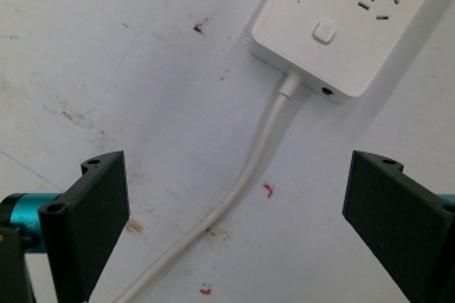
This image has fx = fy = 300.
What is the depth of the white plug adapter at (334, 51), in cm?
19.7
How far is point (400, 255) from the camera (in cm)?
8.3
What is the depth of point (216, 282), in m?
0.244
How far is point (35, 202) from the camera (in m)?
0.081
